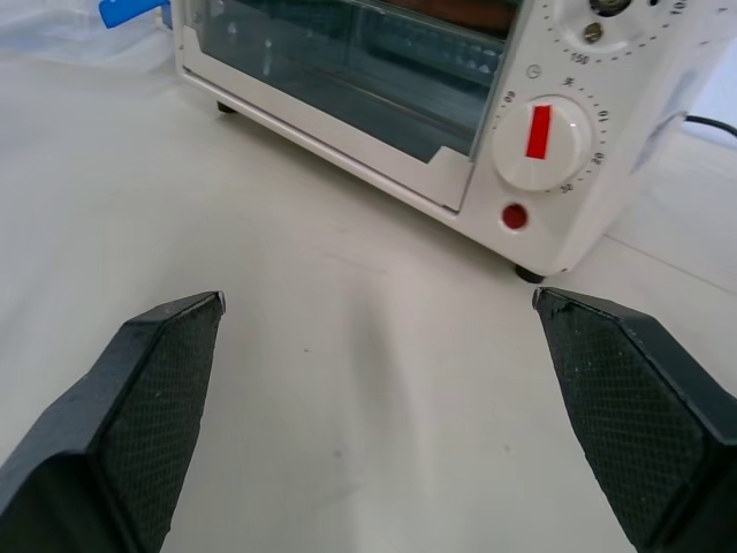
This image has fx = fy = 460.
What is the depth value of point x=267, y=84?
~29.7 centimeters
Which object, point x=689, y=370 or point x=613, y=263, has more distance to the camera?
point x=613, y=263
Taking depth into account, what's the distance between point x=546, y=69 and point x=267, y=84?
~17.7 centimeters
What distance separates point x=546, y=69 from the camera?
~20.1 centimeters
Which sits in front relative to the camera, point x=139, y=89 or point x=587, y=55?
point x=587, y=55
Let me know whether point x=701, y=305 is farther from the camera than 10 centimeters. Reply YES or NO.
YES
